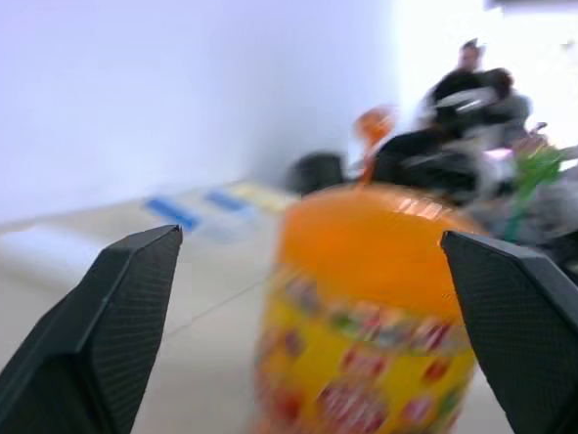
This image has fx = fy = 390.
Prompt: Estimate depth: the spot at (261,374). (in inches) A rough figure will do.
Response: 9 in.

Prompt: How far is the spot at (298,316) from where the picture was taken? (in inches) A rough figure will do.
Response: 8 in.

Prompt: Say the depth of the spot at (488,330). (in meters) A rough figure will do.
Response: 0.08 m.

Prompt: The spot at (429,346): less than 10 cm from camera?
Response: No.

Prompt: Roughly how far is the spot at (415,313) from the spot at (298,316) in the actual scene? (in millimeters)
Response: 58 mm.

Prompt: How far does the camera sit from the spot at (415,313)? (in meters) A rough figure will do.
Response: 0.18 m.

